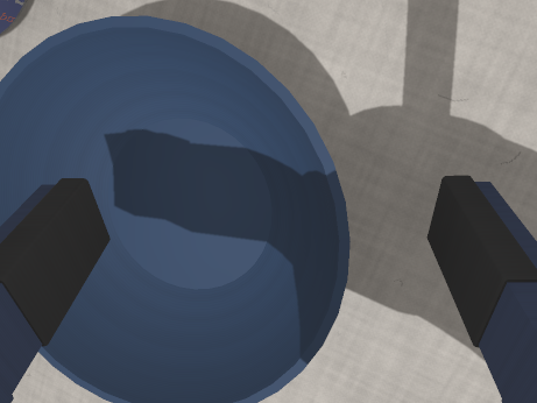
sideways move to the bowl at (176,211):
3.7 cm left.
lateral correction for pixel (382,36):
Right.
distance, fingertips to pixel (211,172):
3.3 cm.
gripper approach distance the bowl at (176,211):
2.0 cm.
